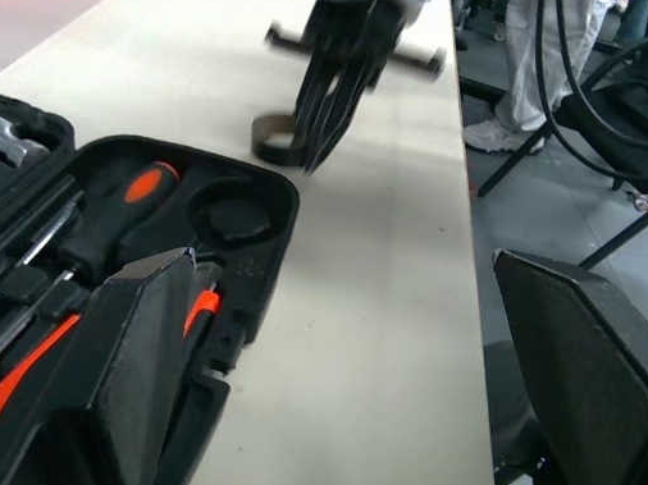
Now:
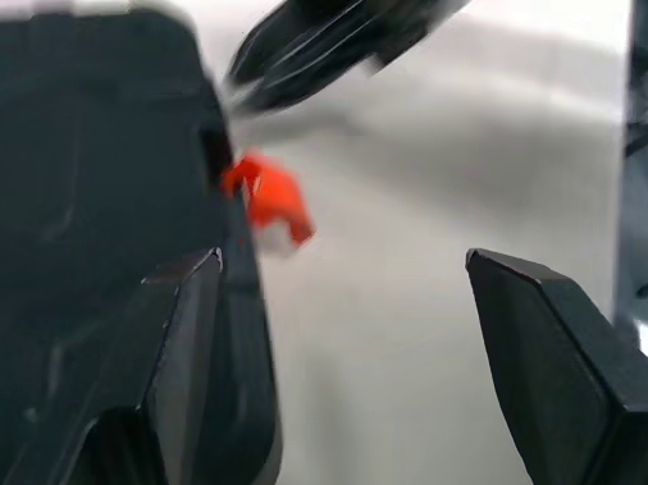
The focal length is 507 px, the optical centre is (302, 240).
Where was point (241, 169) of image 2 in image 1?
moved
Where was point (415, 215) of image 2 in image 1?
[288, 294]
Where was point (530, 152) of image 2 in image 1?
[389, 210]
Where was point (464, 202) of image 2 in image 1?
[333, 271]
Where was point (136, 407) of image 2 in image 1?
on the gripper
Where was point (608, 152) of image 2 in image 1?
[457, 198]
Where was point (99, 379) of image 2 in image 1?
on the gripper
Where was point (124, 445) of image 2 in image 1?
on the gripper
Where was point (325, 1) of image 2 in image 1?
moved
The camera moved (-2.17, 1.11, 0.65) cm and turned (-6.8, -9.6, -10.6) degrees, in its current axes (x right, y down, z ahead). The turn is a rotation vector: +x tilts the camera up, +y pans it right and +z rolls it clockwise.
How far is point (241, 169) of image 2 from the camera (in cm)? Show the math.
In image 1: it moved, so can't triangulate
Depth by eye ~ 19.8 cm
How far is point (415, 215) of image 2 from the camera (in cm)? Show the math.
In image 1: (288, 294)
Lens distortion: small
Corrected for the turn = (288, 294) rotated by (6.8, 9.6, 10.6) degrees = (369, 238)
Disparity in x = 369 - 415 = -46 px
Pixels from centre = 369 - 302 = 67 px
Depth = (focal length * move right - pixels from centre * move ahead) / disparity = (507 * (-2.17) - 67 * 0.65) / (-46) = (-1100.19 - 43.55) / (-46) = -1143.74 / (-46) = 24.9 cm
